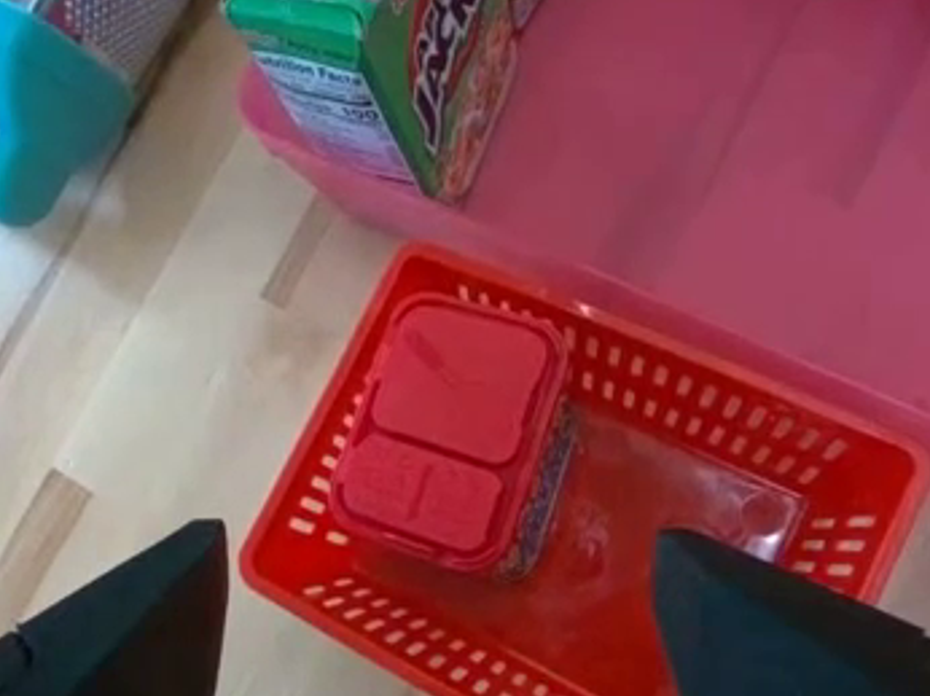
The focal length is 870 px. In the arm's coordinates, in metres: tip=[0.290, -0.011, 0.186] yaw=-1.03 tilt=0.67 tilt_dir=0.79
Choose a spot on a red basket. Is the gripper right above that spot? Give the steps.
Red basket: pixel (536, 654)
Going straight down, the gripper lands at: (506, 629)
Gap right in the picture ≈ 0.009 m
Gap up in the picture ≈ -0.008 m
Picture right, in the arm's axes = (cos(yaw), sin(yaw)) = (cos(-1.03), sin(-1.03)) = (0.515, -0.857)
Picture up, in the arm's axes = (-sin(yaw), cos(yaw)) = (0.857, 0.515)
Move = gap right · picture right + gap up · picture up = 0.009 · (0.515, -0.857) + (-0.008) · (0.857, 0.515) = (-0.002, -0.012) m
Goal = tip + move = (0.290, -0.011) + (-0.002, -0.012) = (0.288, -0.023) m
Distance to move = √((-0.002)² + (-0.012)²) = 0.012 m
Lined up (within 0.02 m)? 0.012 < 0.02, so yes
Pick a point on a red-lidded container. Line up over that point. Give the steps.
Red-lidded container: pixel (442, 476)
Going straight down, the gripper lands at: (506, 629)
Gap right in the picture ≈ -0.010 m
Gap up in the picture ≈ 0.033 m
Picture right, in the arm's axes = (cos(yaw), sin(yaw)) = (cos(-1.03), sin(-1.03)) = (0.515, -0.857)
Picture up, in the arm's axes = (-sin(yaw), cos(yaw)) = (0.857, 0.515)
Move = gap right · picture right + gap up · picture up = -0.010 · (0.515, -0.857) + 0.033 · (0.857, 0.515) = (0.023, 0.026) m
Goal = tip + move = (0.290, -0.011) + (0.023, 0.026) = (0.313, 0.015) m
Distance to move = √(0.023² + 0.026²) = 0.035 m
Lined up to begin with (within 0.02 m)? 0.035 ≥ 0.02, so no
